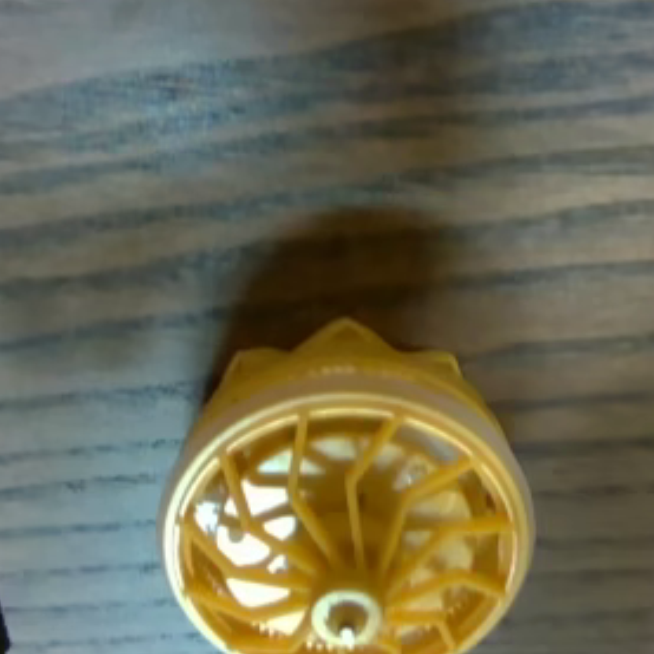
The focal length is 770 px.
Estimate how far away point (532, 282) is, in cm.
11.5
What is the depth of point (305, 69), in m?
0.102
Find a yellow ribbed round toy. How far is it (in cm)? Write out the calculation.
Location: (345, 513)
Endpoints: (183, 455), (526, 570)
Size in pixels = √((526 - 183)² + (570 - 455)²) = 362 px
Actual size ≈ 4.9 cm
Distance from the camera = focal length · actual size / size in pixels = 770 · 4.9 / 362 = 10.4 cm
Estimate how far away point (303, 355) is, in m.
0.108
